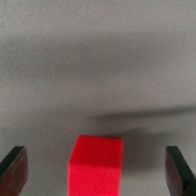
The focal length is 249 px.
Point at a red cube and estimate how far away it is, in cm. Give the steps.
Location: (96, 171)
Edges: (68, 170), (121, 174)
Span in pixels = sqrt((121 - 68)**2 + (174 - 170)**2) = 53 px
Actual span ~ 3.3 cm
Distance from the camera = focal length * actual span / span in pixels = 249 * 3.3 / 53 = 15.5 cm
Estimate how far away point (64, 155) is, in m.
0.191
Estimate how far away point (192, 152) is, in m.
0.183
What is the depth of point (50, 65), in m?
0.174
